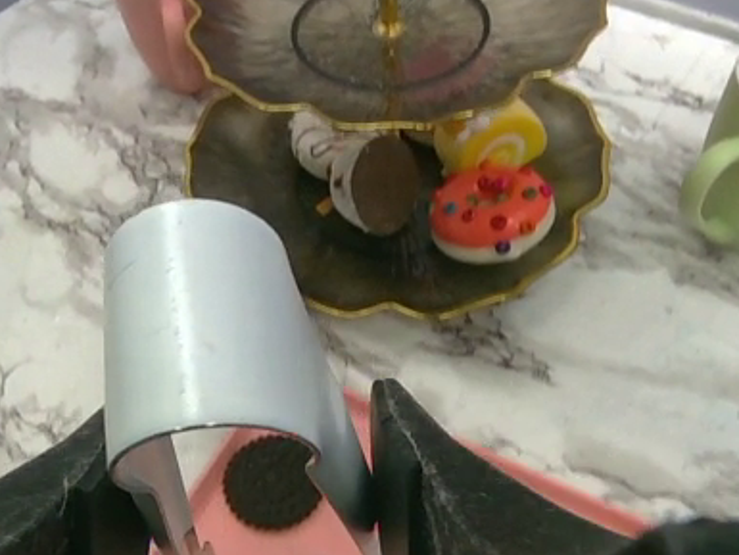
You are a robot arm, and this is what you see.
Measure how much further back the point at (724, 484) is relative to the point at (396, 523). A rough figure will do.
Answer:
26 centimeters
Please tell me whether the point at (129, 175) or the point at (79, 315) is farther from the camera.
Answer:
the point at (129, 175)
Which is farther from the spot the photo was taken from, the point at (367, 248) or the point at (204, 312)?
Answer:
the point at (367, 248)
